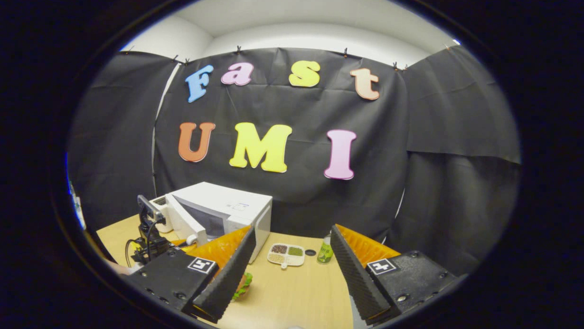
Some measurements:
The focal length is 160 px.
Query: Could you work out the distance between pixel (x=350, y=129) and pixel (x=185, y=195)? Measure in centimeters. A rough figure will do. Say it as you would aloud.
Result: ninety-four centimetres
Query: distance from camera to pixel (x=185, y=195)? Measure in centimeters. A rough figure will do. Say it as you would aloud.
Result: fifty-six centimetres
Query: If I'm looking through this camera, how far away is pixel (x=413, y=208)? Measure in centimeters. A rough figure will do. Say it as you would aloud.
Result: sixty-two centimetres
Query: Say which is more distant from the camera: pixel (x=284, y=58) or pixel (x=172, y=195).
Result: pixel (x=284, y=58)
